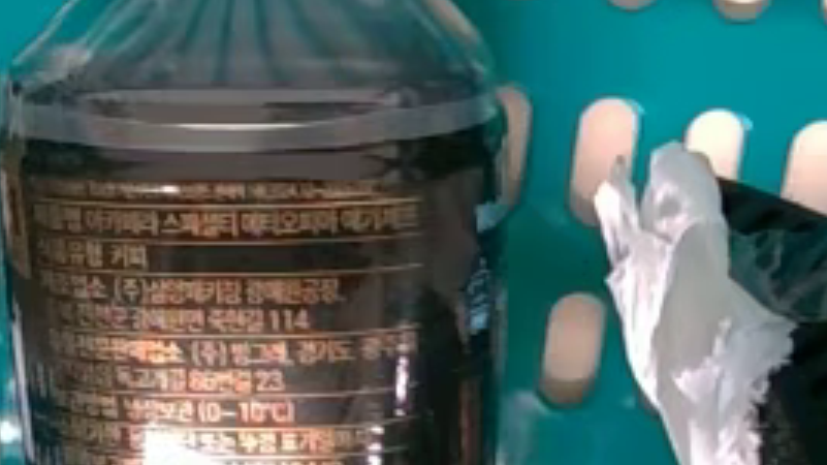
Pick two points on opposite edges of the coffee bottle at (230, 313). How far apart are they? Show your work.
Real span ≈ 5.9 cm
Endpoints: (13, 313), (490, 313)
Span in the image = 490 − 13 = 477 px
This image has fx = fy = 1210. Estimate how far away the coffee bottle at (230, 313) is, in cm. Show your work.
Depth = focal length × real span / span in the image = 1210 × 5.9 / 477 = 15.0 cm
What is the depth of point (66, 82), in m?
0.139
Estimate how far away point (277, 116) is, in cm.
13.4
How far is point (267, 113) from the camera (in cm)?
13.4
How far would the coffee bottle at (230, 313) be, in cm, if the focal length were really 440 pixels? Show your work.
Depth = focal length × real span / span in the image = 440 × 5.9 / 477 = 5.4 cm
